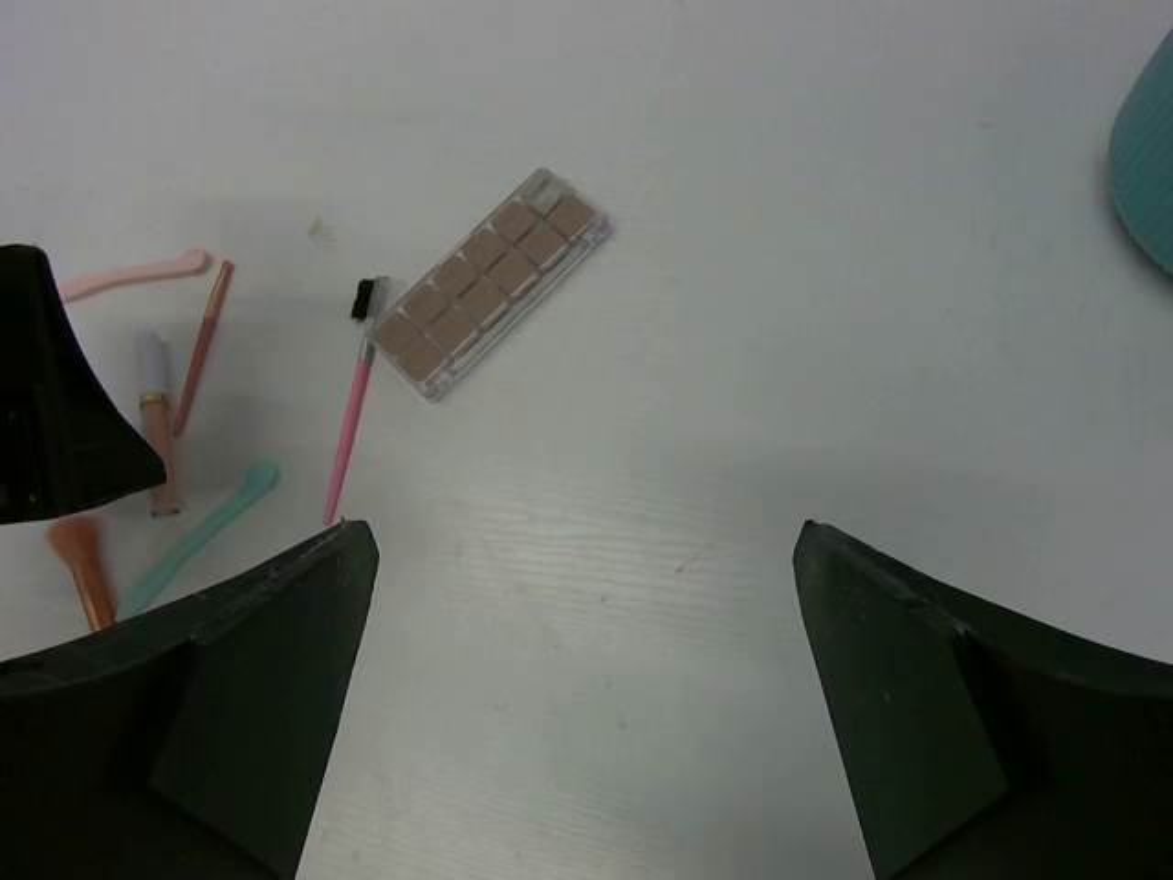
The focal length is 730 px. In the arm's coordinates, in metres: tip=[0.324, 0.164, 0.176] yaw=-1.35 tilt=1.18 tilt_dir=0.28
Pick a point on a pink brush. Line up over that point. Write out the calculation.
Pink brush: at (193, 264)
Going straight down, the gripper lands at: (653, 611)
Gap right in the image ≈ -0.252 m
Gap up in the image ≈ 0.195 m
Image right, in the arm's axes = (cos(yaw), sin(yaw)) = (cos(-1.35), sin(-1.35)) = (0.219, -0.976)
Image up, in the arm's axes = (-sin(yaw), cos(yaw)) = (0.976, 0.219)
Move = gap right × image right + gap up × image up = -0.252 × (0.219, -0.976) + 0.195 × (0.976, 0.219) = (0.135, 0.289) m
Target = tip + move = (0.324, 0.164) + (0.135, 0.289) = (0.459, 0.453) m
Distance to move = √(0.135² + 0.289²) = 0.319 m
Lined up to begin with (within 0.02 m)? 0.319 ≥ 0.02, so no
